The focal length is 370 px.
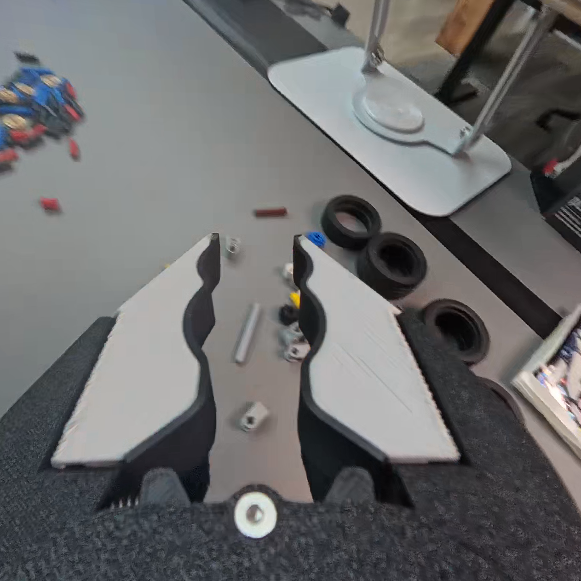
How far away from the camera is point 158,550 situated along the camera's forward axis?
4.8cm

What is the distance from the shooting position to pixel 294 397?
0.210 m

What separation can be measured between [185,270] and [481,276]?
0.260 metres

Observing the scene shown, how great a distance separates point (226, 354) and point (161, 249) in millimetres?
83

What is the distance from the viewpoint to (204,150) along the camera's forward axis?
0.951 ft

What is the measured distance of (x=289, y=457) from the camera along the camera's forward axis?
193 millimetres

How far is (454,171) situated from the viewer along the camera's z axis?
356 mm

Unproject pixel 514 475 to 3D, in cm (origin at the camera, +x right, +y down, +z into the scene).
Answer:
(3.6, 3.0, 6.5)

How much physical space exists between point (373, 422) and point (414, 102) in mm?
414

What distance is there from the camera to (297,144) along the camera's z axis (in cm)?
32.3

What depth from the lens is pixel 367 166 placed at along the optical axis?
12.88 inches

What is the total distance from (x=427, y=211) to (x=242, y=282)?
0.176 metres

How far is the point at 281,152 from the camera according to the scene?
312mm

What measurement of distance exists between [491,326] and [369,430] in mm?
241

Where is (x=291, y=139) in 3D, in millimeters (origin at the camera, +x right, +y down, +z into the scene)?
(0, -135, 326)

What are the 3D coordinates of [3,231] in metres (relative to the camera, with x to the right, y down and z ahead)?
(-0.174, -0.036, 0.209)

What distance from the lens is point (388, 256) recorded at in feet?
0.896
